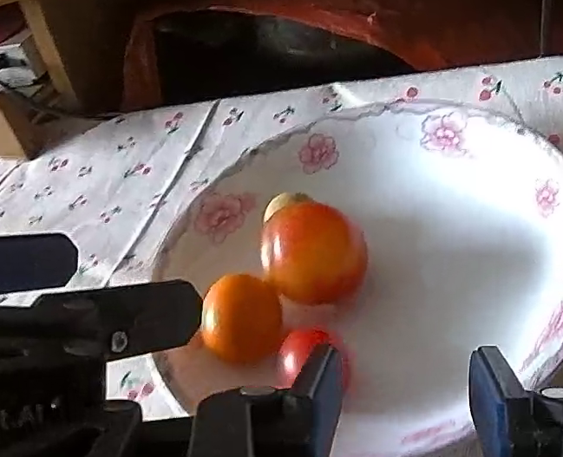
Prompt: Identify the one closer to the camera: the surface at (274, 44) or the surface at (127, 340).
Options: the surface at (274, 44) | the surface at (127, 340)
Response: the surface at (127, 340)

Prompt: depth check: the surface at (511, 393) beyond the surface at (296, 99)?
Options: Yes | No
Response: No

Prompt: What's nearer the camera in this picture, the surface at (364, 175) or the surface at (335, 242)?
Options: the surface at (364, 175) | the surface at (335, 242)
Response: the surface at (335, 242)

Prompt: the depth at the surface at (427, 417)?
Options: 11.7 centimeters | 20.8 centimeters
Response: 20.8 centimeters

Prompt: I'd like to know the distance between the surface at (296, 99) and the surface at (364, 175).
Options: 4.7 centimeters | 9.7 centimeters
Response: 9.7 centimeters

